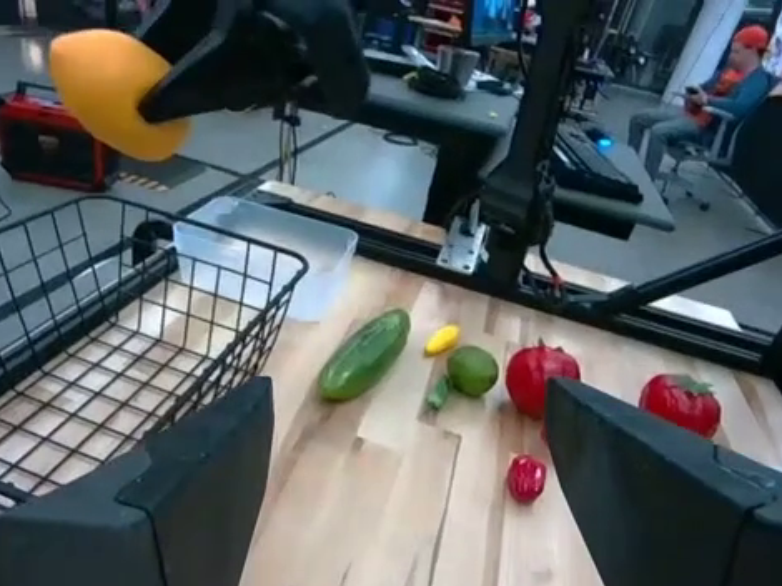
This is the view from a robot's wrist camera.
Input: Given the gripper's current pointing direction, how far ahead of the fingertips is the green cucumber near (x=363, y=358)?
Output: Close to 14.2 inches.
Input: For alignment with the green cucumber near (x=363, y=358), what lateral step should the arm take?
Output: Roughly 0.4 inches to the left for the green cucumber near (x=363, y=358).
